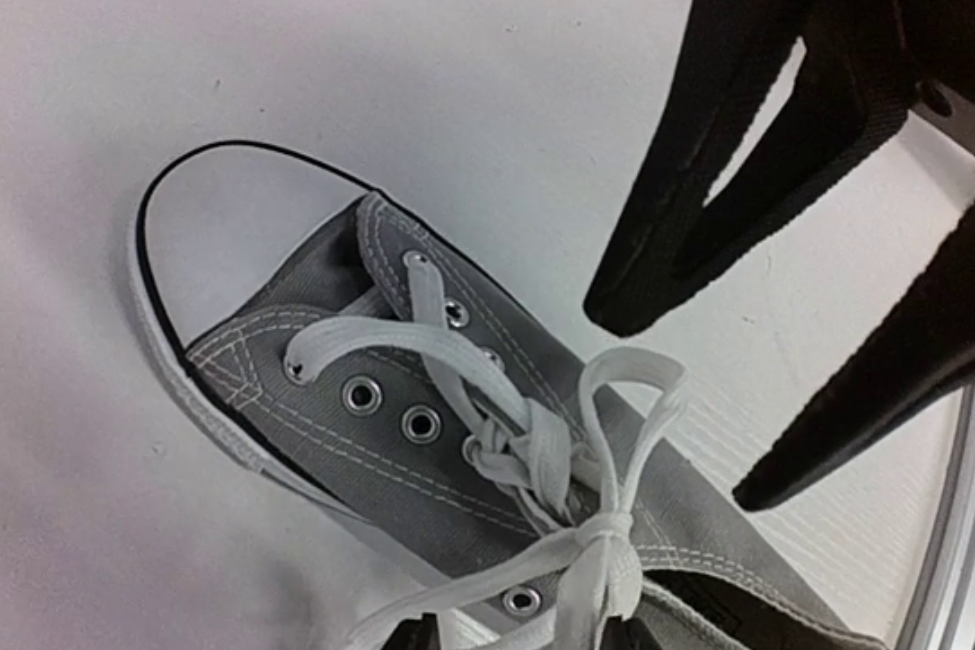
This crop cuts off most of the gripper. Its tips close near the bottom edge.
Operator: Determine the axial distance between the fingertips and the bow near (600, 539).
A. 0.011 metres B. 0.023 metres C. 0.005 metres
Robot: B
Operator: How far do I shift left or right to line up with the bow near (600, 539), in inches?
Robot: Right: 0.5 inches
